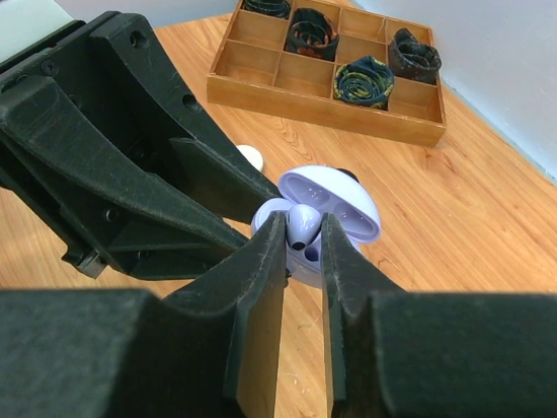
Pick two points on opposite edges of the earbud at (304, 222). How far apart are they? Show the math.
True size ≈ 1.5 cm
Edge pixels: (304, 204), (304, 248)
Apparent size = 248 - 204 = 44 px
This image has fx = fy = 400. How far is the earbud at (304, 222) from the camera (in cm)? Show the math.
Depth = focal length · true size / apparent size = 400 · 1.5 / 44 = 13.6 cm
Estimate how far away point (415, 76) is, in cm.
61.7
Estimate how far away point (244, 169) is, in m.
0.179
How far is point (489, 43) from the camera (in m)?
0.653
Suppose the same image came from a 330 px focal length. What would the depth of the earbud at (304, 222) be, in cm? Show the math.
Depth = focal length · true size / apparent size = 330 · 1.5 / 44 = 11.2 cm
